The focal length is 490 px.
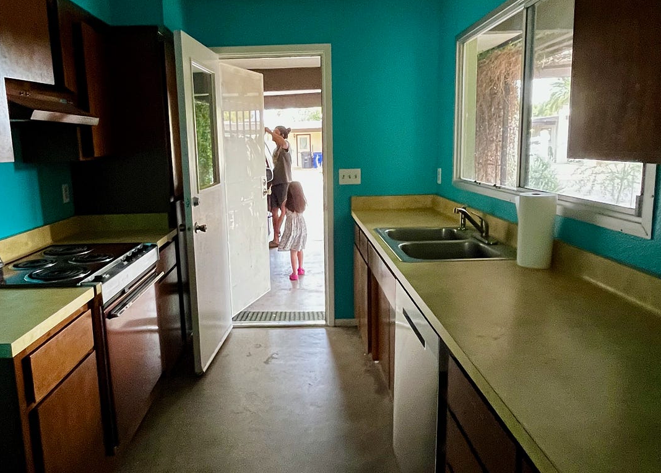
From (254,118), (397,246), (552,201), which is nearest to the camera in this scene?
(552,201)

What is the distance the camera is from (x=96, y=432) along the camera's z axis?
5.76 ft

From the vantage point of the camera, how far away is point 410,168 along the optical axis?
3.58m

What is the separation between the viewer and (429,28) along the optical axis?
3.47m

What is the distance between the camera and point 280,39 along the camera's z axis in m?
3.40

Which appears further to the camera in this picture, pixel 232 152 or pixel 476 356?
pixel 232 152

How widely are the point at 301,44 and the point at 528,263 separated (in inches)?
89.9

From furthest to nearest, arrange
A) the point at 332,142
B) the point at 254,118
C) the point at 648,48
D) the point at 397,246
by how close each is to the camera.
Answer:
the point at 254,118 → the point at 332,142 → the point at 397,246 → the point at 648,48

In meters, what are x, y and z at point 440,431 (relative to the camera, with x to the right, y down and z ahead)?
(0.31, 0.56, 1.43)

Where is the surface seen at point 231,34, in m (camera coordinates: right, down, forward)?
(-0.70, -1.41, 3.37)

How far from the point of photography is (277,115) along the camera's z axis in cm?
1125

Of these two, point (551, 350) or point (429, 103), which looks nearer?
point (551, 350)

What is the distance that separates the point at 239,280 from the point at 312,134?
11.0m

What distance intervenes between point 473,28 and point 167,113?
1818 millimetres

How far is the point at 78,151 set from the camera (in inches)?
91.5

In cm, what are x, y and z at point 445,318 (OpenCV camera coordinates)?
(31, 23, 138)

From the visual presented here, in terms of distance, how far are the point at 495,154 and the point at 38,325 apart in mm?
2379

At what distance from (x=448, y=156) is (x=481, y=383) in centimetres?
251

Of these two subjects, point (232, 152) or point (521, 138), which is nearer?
point (521, 138)

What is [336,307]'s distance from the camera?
3739 millimetres

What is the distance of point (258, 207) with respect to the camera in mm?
4311

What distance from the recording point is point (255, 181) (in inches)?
166

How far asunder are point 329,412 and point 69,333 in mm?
1437
